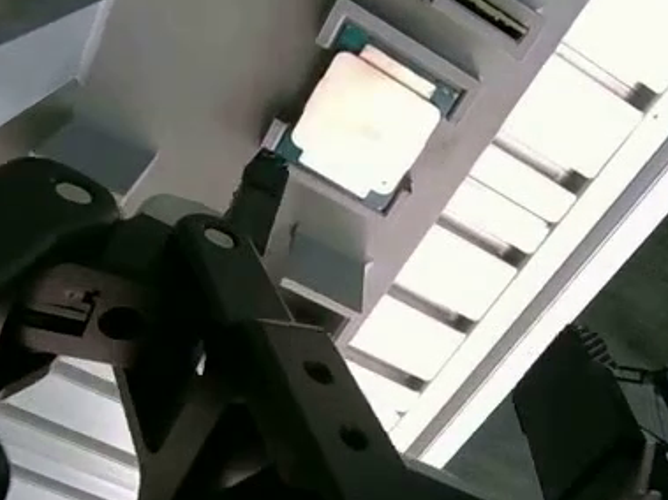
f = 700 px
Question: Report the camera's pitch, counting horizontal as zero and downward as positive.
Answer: 61 degrees.

